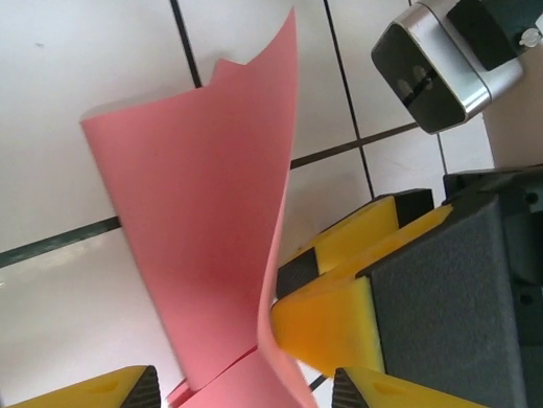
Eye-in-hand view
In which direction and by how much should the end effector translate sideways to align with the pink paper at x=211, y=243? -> I'd say 0.013 meters left.
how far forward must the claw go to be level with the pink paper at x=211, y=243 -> 0.072 meters forward.
